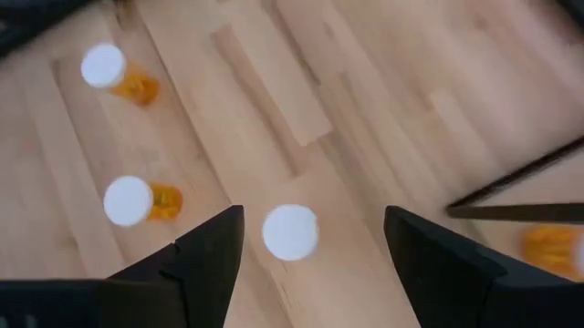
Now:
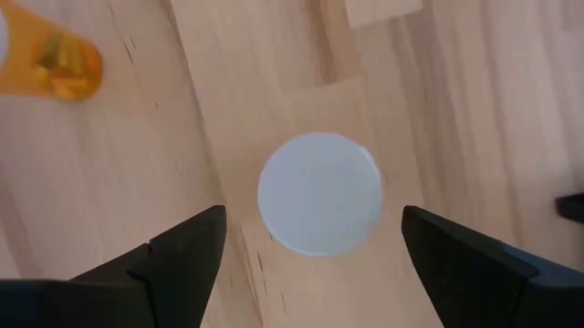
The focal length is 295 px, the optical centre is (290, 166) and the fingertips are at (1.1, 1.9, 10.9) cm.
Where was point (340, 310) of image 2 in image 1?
[339, 308]
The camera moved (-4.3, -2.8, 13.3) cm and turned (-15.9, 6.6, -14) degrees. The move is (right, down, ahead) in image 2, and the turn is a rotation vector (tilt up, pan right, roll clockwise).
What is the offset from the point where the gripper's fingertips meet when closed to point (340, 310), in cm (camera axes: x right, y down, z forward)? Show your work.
Match in image 1: (339, 308)
Lens distortion: small
With the camera's turn undone = (339, 308) rotated by (15.9, -6.6, 14) degrees = (279, 220)
Disparity in y = 220 - 310 = -90 px
Pixels from centre = 220 - 166 = 54 px
Depth = (focal length * move down - pixels from centre * move ahead) / disparity = (295 * (-2.8) - 54 * 13.3) / (-90) = (-826 - 718.2) / (-90) = -1544.2 / (-90) = 17.2 cm
Right of the camera = (x - centre x) * depth / focal length = (340 - 290) * 17.2 / 295 = 2.9 cm
Down from the camera = (y - centre y) * depth / focal length = (310 - 166) * 17.2 / 295 = 8.4 cm
From the fingertips = (right, down, depth) - fingertips = (2.9, 8.4, 17.2) - (1.1, 1.9, 10.9) = (1.8, 6.5, 6.3) cm
If I closed now, would that point be between the fingertips? no
